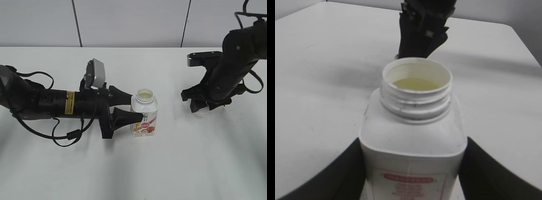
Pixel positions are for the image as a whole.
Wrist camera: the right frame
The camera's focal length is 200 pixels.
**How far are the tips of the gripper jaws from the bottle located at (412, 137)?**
1.1 in.

